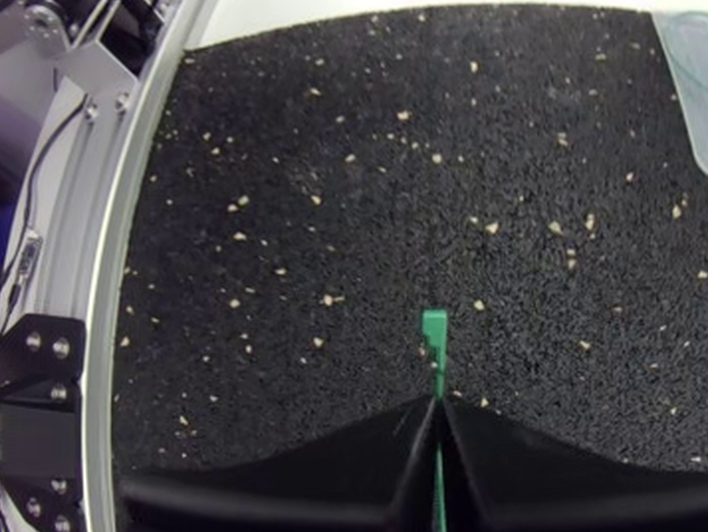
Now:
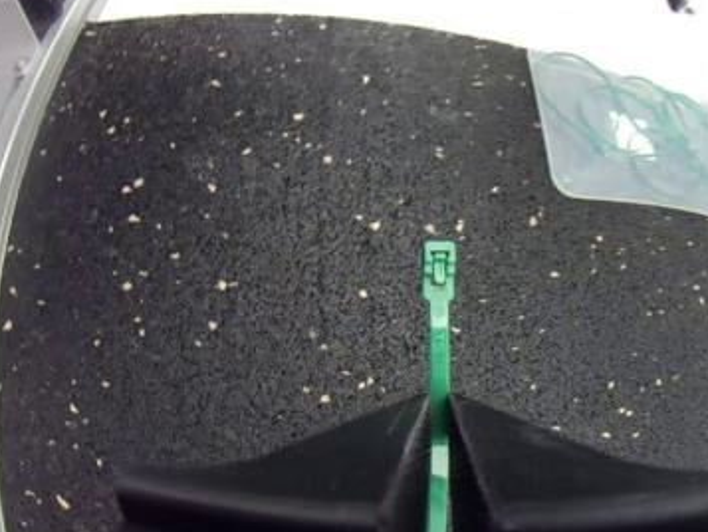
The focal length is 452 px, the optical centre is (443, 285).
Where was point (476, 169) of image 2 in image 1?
[607, 154]
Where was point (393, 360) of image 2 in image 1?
[512, 379]
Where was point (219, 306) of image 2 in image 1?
[324, 322]
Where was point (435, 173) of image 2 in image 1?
[559, 163]
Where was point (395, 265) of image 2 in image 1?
[515, 271]
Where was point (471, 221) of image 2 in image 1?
[603, 215]
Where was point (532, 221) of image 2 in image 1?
[675, 211]
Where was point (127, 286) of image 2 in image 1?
[235, 304]
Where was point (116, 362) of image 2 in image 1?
[223, 377]
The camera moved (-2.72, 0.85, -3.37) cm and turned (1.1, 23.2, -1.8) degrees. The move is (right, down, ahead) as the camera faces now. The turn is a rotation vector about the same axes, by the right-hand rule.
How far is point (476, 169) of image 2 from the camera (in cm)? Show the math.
Match in image 1: (607, 154)
Lens distortion: too large to triangulate
Depth by eye ≈ 28.0 cm
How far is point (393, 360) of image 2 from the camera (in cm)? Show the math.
Match in image 1: (512, 379)
Lens distortion: small
Without the rotation = (512, 379) rotated by (-1.1, -23.2, 1.8) degrees = (323, 390)
Parallax in x = 323 - 393 = -70 px
Pixels from centre = 323 - 443 = -120 px
Depth = (focal length * move right - pixels from centre * move ahead) / parallax = (452 * (-2.72) - (-120) * (-3.37)) / (-70) = (-1229.44 - 404.4) / (-70) = -1633.84 / (-70) = 23.3 cm
